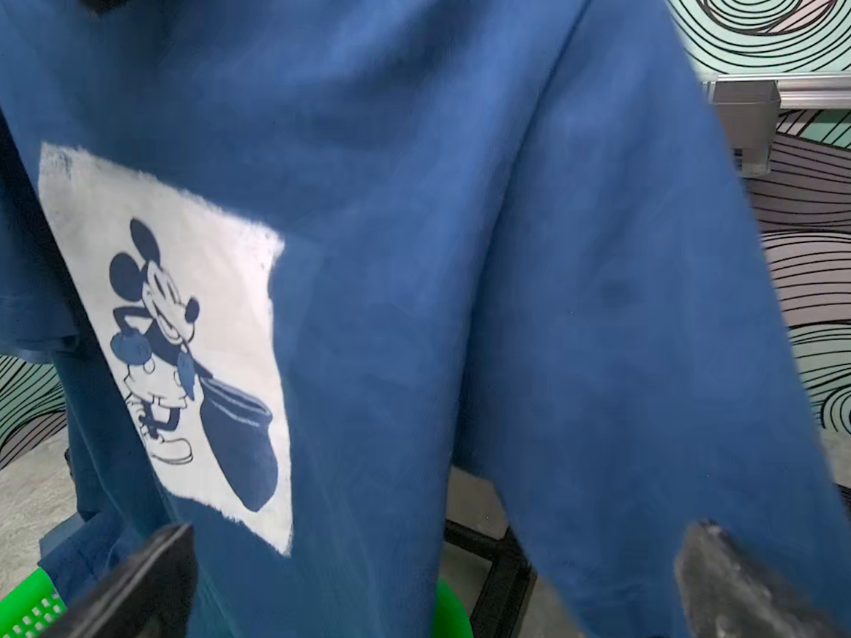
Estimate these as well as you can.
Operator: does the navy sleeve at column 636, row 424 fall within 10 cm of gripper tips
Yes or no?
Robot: yes
